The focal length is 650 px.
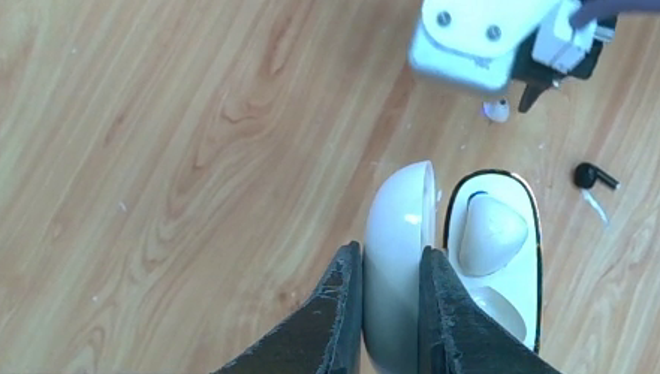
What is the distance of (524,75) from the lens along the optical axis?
0.811 feet

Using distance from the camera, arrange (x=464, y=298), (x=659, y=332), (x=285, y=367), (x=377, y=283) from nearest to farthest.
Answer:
(x=285, y=367), (x=464, y=298), (x=377, y=283), (x=659, y=332)

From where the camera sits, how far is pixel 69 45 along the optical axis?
0.498 meters

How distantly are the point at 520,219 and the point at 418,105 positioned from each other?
0.317 meters

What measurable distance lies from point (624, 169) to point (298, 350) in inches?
15.67

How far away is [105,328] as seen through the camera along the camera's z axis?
1.479ft

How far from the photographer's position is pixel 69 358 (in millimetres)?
450

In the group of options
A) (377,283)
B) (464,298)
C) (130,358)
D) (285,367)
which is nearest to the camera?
(285,367)

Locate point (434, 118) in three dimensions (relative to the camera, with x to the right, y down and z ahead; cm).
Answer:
(7.5, -4.8, 45.1)

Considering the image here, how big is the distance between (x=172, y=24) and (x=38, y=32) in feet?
0.333

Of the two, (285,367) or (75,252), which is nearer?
(285,367)

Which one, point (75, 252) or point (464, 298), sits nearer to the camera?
point (464, 298)

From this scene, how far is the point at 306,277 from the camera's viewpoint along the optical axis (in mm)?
440

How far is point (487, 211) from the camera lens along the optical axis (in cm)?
14.6

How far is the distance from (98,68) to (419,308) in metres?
0.428

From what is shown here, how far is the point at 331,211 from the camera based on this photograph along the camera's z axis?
44.7cm

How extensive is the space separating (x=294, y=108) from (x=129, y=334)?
189mm

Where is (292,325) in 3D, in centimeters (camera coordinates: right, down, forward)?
(-0.5, 2.1, 9.9)

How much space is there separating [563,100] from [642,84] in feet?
0.191

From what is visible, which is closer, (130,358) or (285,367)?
(285,367)

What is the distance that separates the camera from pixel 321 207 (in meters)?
0.449

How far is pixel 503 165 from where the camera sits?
17.25 inches

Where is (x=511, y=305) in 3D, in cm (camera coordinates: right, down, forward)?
(4.1, 2.7, 14.4)
